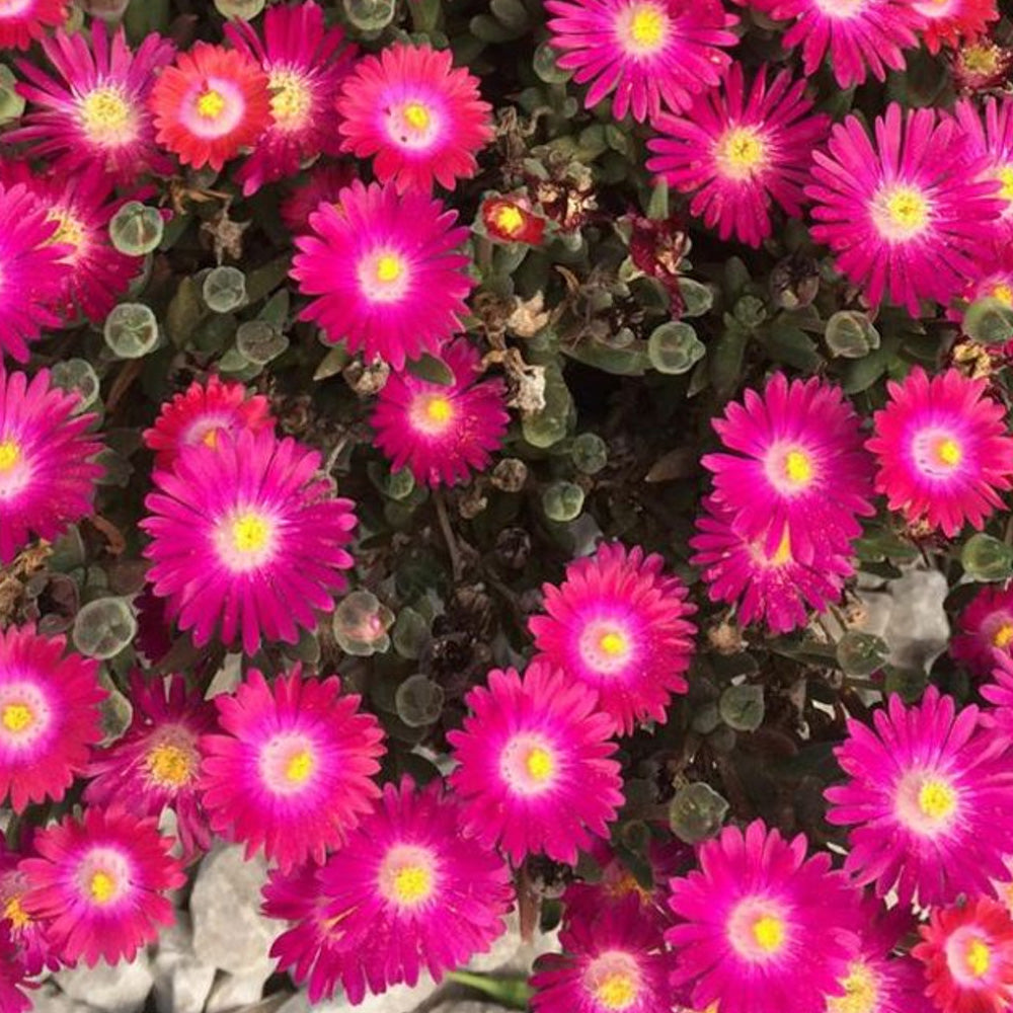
How far from the gray rock at (233, 915) is the magenta flower at (246, 539)? A rough figure will do.
Answer: 15 cm
How wide should I open the fingers to get around the daisy-like flower at (412, 892)? A rough figure will do.
Answer: 5 cm
Which is the closer of the two, the gray rock at (233, 915) or the magenta flower at (246, 539)?
Answer: The magenta flower
Could you tell me whether the magenta flower at (246, 539) would fit into a gap 7 cm wide?
Answer: Yes
Need depth of the daisy-like flower at (412, 892) from the camera. A rough figure will do.
Answer: 43 cm
